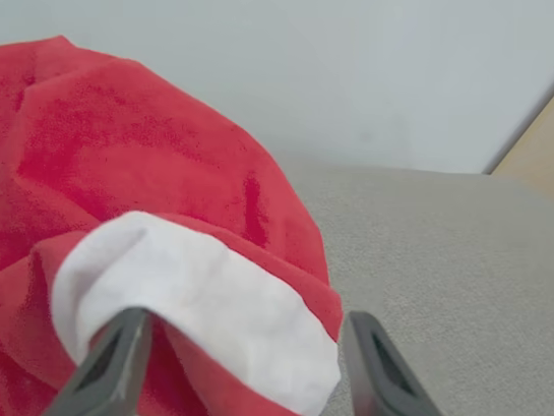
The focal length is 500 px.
Straight-line distance, pixel (269, 190) to the seat at (516, 293): 11.5 inches.
Straight-line distance, pixel (79, 205) to pixel (256, 403): 3.2 inches.
Straight-line distance, pixel (500, 368) to pixel (24, 360): 10.8 inches.
Straight-line distance, pixel (464, 372) to pixel (473, 382): 0.3 inches.
Comparing how far the seat at (516, 293) and pixel (500, 368) are from the camera, the nearer is pixel (500, 368).
From the look of it, pixel (473, 382) is 11.0 inches from the camera.
The distance between the lens and pixel (256, 403) is 5.0 inches.
